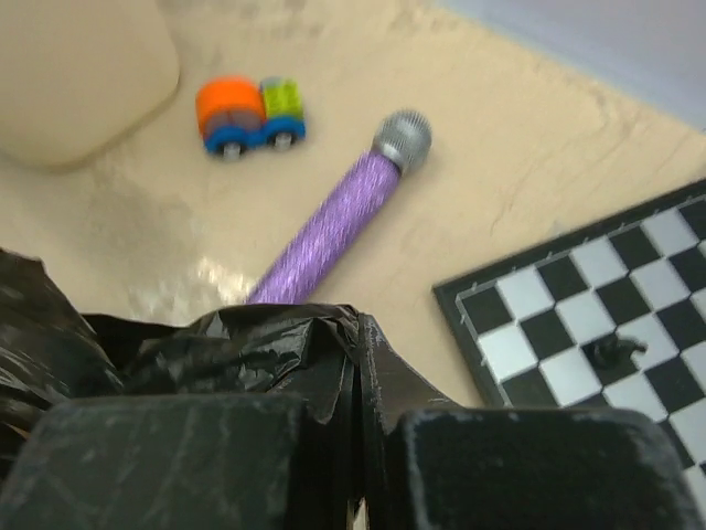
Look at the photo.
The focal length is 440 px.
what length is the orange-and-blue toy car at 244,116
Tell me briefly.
Estimated 92 millimetres.
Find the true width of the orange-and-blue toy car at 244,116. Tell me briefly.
Approximately 60 millimetres.
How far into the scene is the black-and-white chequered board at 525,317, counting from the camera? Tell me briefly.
Estimated at 344 millimetres.
